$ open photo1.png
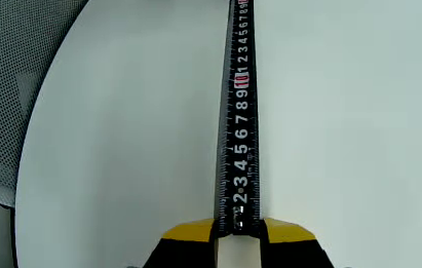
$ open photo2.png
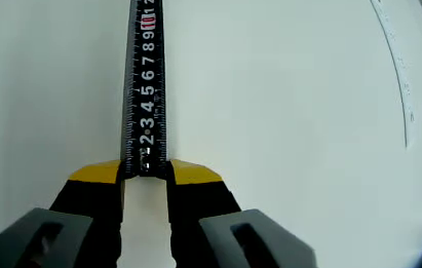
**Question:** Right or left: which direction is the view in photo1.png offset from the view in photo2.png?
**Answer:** left

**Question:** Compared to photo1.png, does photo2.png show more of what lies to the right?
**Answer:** yes

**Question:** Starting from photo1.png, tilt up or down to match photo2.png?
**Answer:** down

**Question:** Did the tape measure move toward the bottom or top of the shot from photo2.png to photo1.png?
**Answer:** bottom

